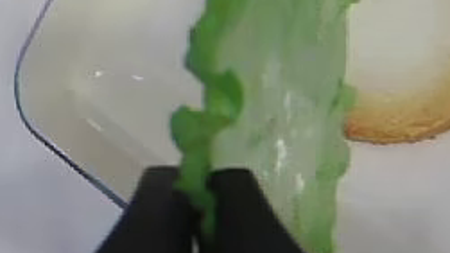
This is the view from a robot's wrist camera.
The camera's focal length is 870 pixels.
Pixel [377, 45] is 2.0cm above the table.
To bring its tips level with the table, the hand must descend 20.5cm.
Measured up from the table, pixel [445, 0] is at 1.9cm.
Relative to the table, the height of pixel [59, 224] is 0.0cm.
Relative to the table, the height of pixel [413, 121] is 2.0cm.
